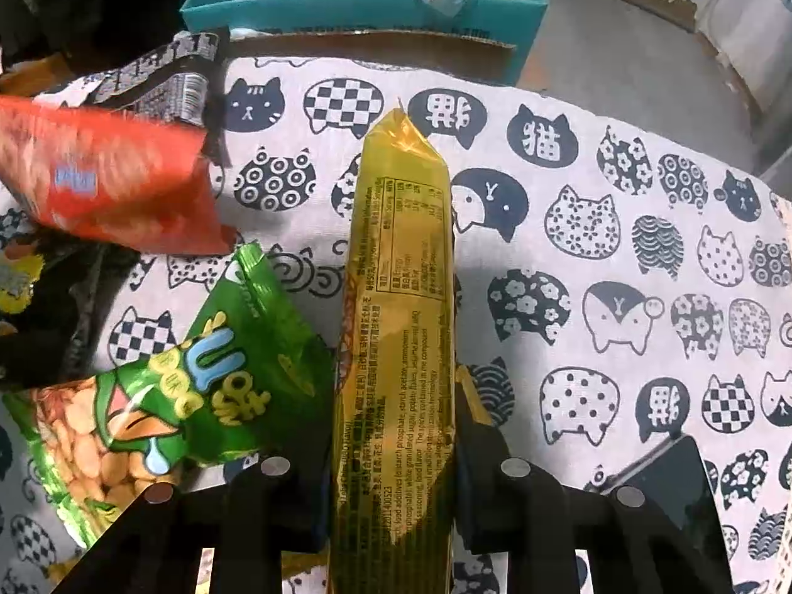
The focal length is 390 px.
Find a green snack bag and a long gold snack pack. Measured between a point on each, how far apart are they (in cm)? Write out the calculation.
Green snack bag: pixel (185, 388), depth ≈ 10.4 cm
Long gold snack pack: pixel (395, 344), depth ≈ 9.7 cm
Offset in the image plane ≈ 6.6 cm
Depth offset = 10.4 - 9.7 = 0.7 cm
Distance = sqrt(offset in the image plane^2 + depth offset^2) = sqrt(6.6^2 + 0.7^2) = 6.6 cm
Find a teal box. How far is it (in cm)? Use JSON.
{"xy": [361, 11], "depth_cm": 27.3}
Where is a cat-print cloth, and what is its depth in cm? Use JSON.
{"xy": [631, 281], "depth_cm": 17.1}
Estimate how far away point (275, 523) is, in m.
0.066
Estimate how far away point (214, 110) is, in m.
0.167
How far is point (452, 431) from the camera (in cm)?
9.3
